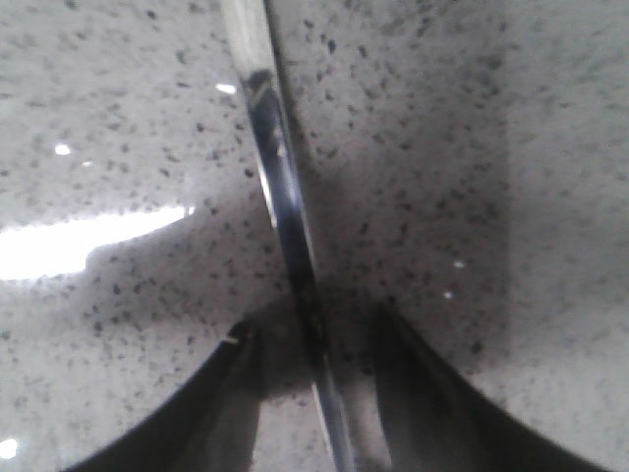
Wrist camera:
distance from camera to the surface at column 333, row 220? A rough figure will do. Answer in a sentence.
In this image, the depth of the surface at column 333, row 220 is roughly 5in.
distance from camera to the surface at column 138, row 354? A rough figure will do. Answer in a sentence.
In this image, the depth of the surface at column 138, row 354 is roughly 5in.
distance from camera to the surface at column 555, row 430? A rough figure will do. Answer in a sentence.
In this image, the depth of the surface at column 555, row 430 is roughly 5in.
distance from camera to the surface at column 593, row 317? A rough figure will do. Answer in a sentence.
In this image, the depth of the surface at column 593, row 317 is roughly 5in.
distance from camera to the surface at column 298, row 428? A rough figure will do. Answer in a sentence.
In this image, the depth of the surface at column 298, row 428 is roughly 5in.
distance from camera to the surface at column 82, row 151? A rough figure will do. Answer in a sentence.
In this image, the depth of the surface at column 82, row 151 is roughly 4in.
